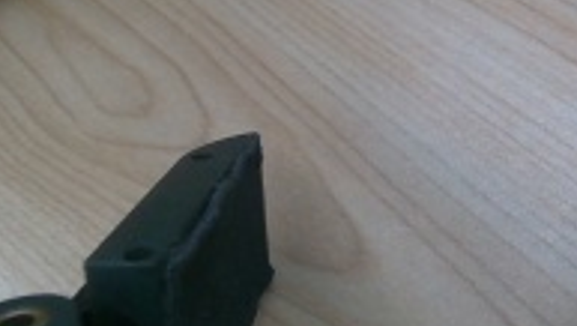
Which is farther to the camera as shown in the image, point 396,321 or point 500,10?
point 500,10

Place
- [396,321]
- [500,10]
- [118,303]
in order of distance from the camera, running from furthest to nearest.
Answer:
[500,10] > [396,321] > [118,303]

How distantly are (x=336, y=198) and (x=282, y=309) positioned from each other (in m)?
0.021

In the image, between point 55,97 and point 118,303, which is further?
point 55,97

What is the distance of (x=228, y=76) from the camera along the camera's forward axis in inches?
5.21

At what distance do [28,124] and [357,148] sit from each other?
0.207 ft

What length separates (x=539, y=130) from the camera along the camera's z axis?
115 millimetres

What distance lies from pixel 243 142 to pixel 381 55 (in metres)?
0.048

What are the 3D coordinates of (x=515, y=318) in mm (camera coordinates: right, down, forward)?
(36, 25, 101)

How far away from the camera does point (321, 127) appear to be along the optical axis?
0.123 metres

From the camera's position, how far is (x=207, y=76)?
0.133 meters

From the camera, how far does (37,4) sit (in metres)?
0.149

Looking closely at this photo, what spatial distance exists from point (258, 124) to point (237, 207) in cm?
4.6

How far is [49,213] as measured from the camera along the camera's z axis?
125 mm

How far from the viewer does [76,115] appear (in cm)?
13.4

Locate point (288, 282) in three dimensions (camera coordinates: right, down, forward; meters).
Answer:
(0.001, 0.020, 0.111)

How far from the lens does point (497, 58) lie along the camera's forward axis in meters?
0.123

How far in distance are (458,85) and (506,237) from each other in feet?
0.105

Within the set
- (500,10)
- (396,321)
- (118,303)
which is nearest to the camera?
(118,303)

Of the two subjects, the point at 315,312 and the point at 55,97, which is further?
the point at 55,97

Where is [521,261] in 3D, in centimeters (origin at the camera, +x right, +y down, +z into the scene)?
(3.9, 1.7, 10.5)

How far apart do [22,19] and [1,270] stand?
0.181 ft

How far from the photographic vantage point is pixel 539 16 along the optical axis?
0.126m
